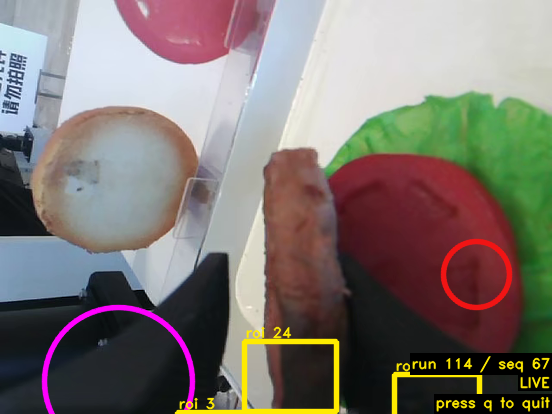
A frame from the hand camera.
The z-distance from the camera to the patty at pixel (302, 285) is 93 millimetres.
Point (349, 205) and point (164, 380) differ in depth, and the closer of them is point (164, 380).
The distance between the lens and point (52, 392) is 56 millimetres.
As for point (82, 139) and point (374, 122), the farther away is point (82, 139).
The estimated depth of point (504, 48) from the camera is 143 millimetres.
